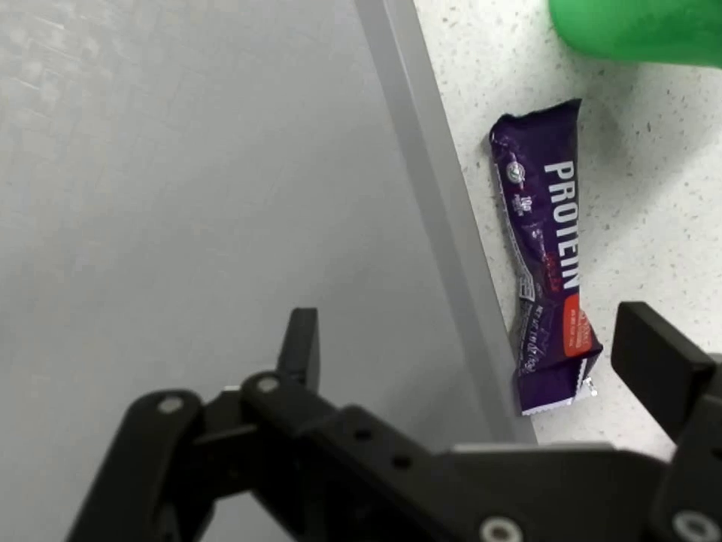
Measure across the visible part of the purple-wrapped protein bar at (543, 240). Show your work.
Real size ≈ 14.6 cm
Endpoints: (533, 111), (558, 406)
Size in pixels = sqrt((558 - 533)^2 + (406 - 111)^2) = 296 px
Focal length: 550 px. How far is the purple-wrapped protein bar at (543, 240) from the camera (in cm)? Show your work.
Distance = focal length * real size / size in pixels = 550 * 14.6 / 296 = 27.1 cm
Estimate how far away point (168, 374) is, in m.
0.26
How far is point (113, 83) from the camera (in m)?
0.22
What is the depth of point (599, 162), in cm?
27.4
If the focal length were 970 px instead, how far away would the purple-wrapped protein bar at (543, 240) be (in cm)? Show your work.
Distance = focal length * real size / size in pixels = 970 * 14.6 / 296 = 47.8 cm
